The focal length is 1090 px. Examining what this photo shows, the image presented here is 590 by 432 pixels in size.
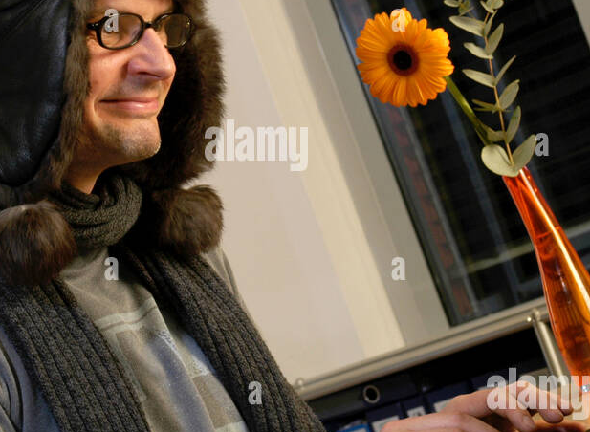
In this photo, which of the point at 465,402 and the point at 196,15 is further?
the point at 196,15

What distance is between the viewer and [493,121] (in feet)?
8.84

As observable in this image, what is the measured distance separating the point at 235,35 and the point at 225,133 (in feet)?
0.77

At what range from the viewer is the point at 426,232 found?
2769 millimetres

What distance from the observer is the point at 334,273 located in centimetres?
260

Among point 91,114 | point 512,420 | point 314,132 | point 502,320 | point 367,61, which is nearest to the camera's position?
point 512,420

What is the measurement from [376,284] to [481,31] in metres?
0.94

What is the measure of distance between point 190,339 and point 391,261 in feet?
4.16

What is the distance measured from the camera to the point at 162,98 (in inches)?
59.8

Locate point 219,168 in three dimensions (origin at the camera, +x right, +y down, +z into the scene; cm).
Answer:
(-18, -11, 262)

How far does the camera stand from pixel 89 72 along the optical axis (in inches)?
55.3

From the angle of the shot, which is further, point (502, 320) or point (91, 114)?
point (502, 320)

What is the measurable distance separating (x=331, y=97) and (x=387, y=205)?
0.31 meters

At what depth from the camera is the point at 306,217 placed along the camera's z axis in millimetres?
2607

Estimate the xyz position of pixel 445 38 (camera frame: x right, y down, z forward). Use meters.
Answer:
(0.24, -0.28, 1.72)

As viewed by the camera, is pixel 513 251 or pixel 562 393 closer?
pixel 562 393

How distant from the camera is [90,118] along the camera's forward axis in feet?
4.64

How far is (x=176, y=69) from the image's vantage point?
1677 millimetres

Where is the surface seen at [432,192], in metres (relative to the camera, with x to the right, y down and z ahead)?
(0.35, -0.06, 2.79)

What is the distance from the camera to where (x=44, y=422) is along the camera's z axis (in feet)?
4.07

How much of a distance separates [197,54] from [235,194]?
94 centimetres

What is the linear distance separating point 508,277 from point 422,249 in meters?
0.22

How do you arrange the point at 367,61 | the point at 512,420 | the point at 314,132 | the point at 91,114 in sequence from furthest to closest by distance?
the point at 314,132 → the point at 367,61 → the point at 91,114 → the point at 512,420
